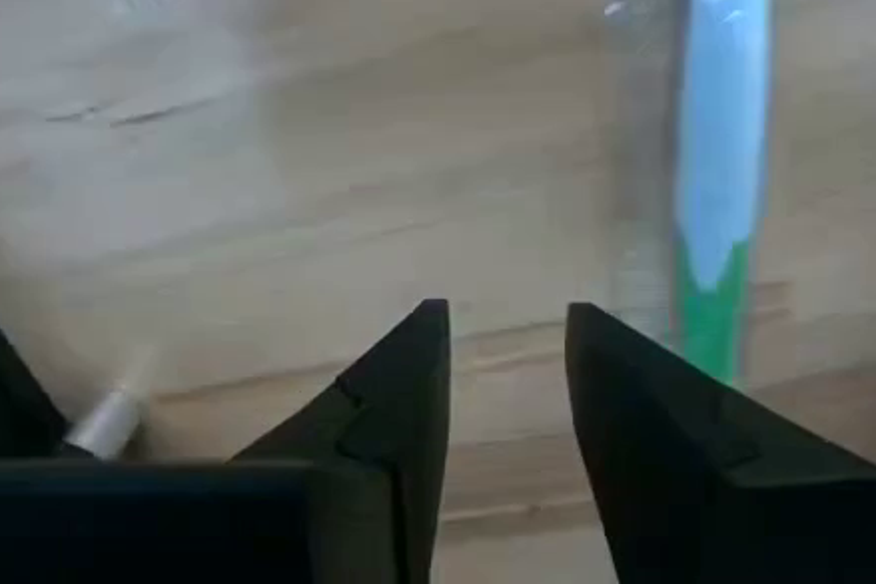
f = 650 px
the wrapped green-and-white toothbrush seen at (715, 128) left/right of gripper: right
depth of the wrapped green-and-white toothbrush seen at (715, 128) (centimetres): 11
